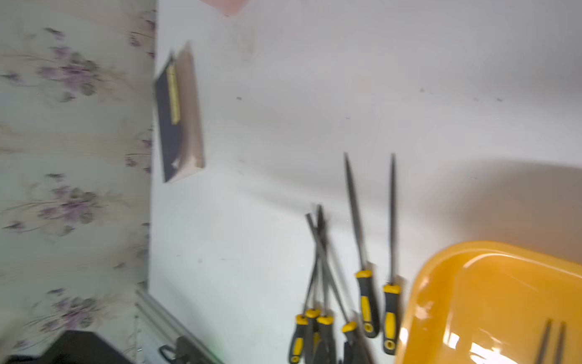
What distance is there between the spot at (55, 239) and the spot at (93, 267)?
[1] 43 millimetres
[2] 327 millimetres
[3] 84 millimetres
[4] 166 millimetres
[3]

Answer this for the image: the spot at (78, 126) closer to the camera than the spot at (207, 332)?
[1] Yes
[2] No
[2]

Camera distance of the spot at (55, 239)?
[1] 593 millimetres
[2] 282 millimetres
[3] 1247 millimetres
[1]

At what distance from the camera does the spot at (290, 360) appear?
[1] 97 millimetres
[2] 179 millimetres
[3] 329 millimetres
[3]

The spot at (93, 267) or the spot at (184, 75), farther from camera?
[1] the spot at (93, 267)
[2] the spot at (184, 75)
[1]

